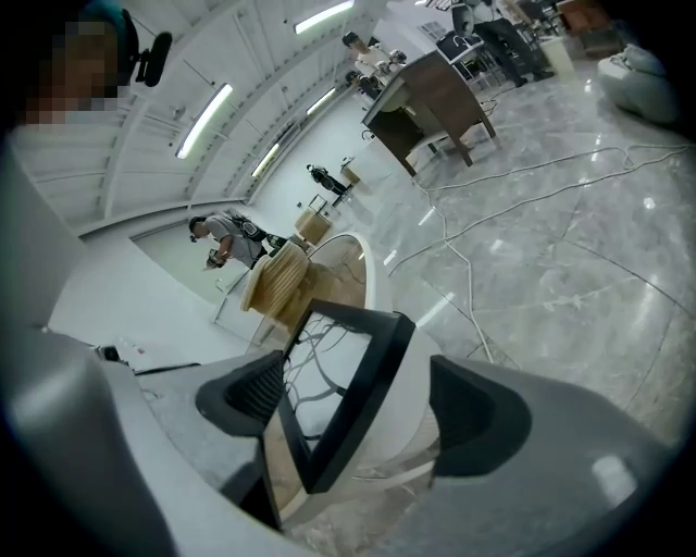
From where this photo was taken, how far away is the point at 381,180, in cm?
About 254.2 centimetres.
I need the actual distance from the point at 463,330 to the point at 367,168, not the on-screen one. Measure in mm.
About 3061 millimetres.
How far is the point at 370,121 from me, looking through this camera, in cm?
About 115.2 centimetres.
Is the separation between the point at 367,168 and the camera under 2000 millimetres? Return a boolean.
False
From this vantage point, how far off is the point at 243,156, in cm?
About 324.9 centimetres.
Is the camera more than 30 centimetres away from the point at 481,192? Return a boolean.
True
